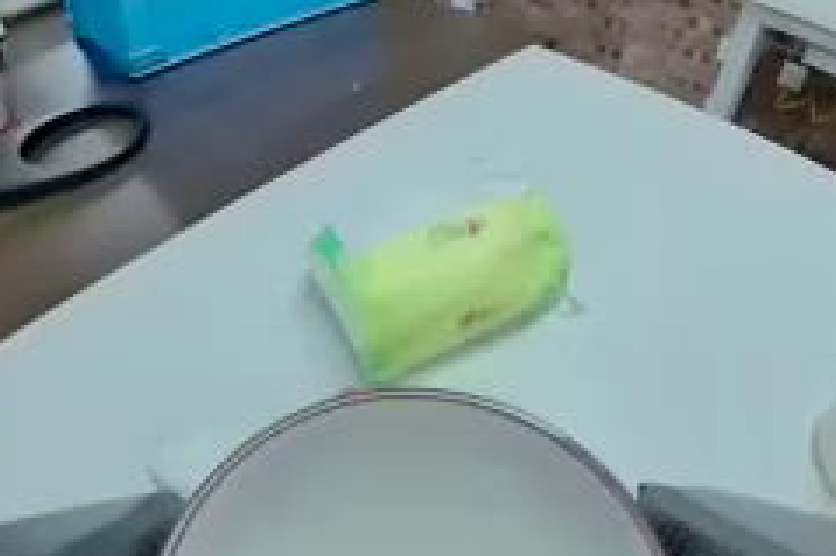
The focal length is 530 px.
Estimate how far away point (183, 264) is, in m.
0.345
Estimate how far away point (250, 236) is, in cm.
36.6
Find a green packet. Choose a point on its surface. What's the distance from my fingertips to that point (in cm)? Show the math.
Where the fingertips would meet: at (446, 481), depth ≈ 11.0 cm
Green packet: at (435, 288), depth ≈ 26.5 cm
Forward = object depth - fingertip depth = 26.5 - 11.0 = 15.5 cm
Right of the fingertips ≈ 0.5 cm
Down from the fingertips ≈ -2.8 cm
Total distance = √(forward² + right² + down²) = √(15.5² + 0.5² + (-2.8)²) = 15.8 cm
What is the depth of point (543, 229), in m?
0.296
